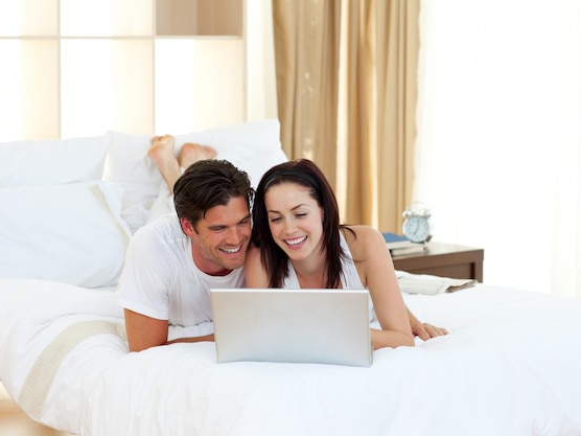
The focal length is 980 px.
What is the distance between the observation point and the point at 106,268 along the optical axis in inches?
126

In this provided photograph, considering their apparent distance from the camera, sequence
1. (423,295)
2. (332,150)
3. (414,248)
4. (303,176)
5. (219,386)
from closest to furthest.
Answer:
(219,386) → (303,176) → (423,295) → (414,248) → (332,150)

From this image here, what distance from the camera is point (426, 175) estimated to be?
4.54m

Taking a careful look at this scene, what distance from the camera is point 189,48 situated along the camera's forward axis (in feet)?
13.8

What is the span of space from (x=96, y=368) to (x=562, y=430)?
41.1 inches

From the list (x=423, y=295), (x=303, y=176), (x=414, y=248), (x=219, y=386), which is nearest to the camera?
(x=219, y=386)

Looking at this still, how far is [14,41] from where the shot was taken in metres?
3.88

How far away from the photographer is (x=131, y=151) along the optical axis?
140 inches

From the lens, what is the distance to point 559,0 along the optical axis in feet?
12.9

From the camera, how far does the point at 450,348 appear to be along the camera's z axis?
211 cm

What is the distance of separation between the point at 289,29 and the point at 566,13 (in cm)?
124

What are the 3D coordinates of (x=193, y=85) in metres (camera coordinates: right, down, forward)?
(-0.41, -0.57, 4.19)

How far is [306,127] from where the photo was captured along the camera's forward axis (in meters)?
4.52

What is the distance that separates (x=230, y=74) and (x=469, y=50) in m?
1.09

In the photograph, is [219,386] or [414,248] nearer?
[219,386]

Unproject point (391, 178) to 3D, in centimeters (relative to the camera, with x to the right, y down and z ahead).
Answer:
(48, -19, 464)

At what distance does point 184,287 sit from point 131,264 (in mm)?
140

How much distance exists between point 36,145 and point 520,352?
1.97 m

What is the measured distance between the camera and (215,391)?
1872 mm

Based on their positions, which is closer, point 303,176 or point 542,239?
point 303,176

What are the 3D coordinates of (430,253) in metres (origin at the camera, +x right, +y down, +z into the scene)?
(0.53, 0.13, 3.67)

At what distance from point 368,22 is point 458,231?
1.10 meters

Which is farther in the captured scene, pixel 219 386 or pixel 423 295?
pixel 423 295
